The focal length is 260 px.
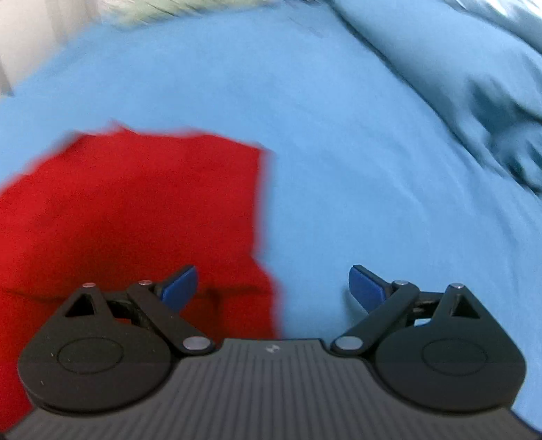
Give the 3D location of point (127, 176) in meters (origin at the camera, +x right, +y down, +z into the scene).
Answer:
(-0.156, -0.046, 0.249)

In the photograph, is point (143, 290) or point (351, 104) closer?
point (143, 290)

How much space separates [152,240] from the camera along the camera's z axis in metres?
0.204

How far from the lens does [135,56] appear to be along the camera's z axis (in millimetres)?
522

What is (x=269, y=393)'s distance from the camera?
0.045 metres

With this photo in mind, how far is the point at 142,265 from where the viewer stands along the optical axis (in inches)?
7.49

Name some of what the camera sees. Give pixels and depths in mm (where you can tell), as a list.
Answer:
- rumpled blue duvet [477,79]
- garment [128,208]: 223 mm

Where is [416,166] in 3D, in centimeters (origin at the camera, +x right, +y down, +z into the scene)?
(16.3, -5.9, 25.4)

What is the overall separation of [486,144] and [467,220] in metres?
0.114

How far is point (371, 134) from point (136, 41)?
0.825 m

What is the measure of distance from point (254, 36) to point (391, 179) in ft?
1.835

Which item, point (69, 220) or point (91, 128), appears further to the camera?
point (91, 128)

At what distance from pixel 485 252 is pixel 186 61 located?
60.1 cm

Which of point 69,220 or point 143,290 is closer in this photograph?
point 143,290

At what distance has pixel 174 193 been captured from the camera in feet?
0.765

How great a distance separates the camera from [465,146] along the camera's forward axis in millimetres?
262

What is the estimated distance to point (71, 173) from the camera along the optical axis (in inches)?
10.12

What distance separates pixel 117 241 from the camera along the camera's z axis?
20.2 centimetres
